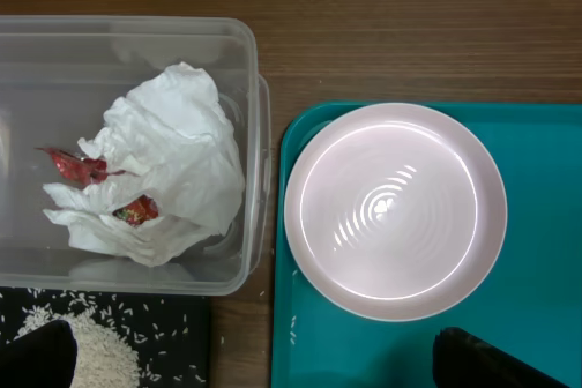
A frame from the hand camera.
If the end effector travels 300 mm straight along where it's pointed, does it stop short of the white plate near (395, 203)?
No.
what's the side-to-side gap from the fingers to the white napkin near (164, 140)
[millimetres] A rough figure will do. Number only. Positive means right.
-79
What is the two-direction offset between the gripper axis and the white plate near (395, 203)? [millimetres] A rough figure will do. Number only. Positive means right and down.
(124, 70)
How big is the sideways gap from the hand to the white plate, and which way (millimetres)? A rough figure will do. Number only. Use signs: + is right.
124
